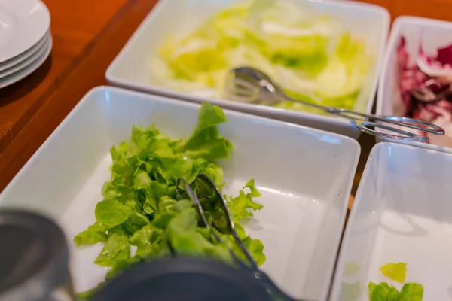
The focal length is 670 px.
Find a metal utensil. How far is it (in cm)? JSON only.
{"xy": [273, 94], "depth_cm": 56.9}
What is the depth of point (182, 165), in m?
0.489
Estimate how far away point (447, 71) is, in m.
0.581
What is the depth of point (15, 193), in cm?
46.0
